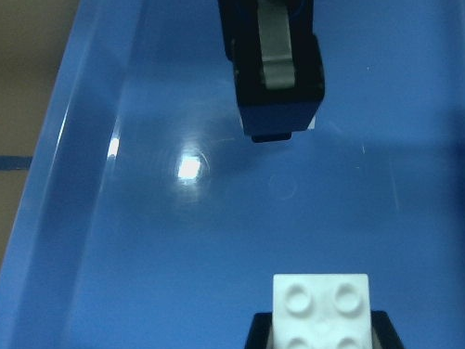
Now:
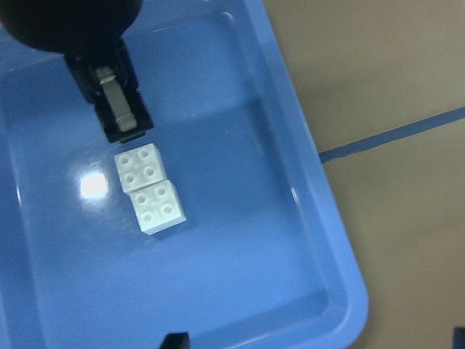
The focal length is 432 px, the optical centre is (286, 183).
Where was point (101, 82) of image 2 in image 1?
moved
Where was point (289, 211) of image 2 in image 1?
[463, 241]
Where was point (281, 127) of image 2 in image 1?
out of view
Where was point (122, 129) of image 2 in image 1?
moved
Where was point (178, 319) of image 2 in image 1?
hidden
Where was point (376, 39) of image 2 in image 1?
out of view
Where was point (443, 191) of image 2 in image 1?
out of view
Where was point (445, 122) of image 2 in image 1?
out of view
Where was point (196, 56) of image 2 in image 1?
[395, 2]
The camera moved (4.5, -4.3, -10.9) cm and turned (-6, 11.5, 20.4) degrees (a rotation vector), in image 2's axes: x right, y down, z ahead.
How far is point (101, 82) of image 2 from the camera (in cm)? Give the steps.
Same point in image 1: it moved, so can't triangulate
Depth ≈ 25.7 cm
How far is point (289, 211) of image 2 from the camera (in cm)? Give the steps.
Same point in image 1: (463, 241)
Lens distortion: small
Corrected for the turn = (463, 241) rotated by (6, -11.5, -20.4) degrees = (370, 148)
Shift in x = 370 - 289 = 81 px
Pixels from centre = 370 - 286 = 84 px
Depth = (focal length * move right - pixels from centre * move ahead) / shift = (432 * 4.5 - 84 * (-10.9)) / 81 = (1944 - (-915.6)) / 81 = 2859.6 / 81 = 35.3 cm
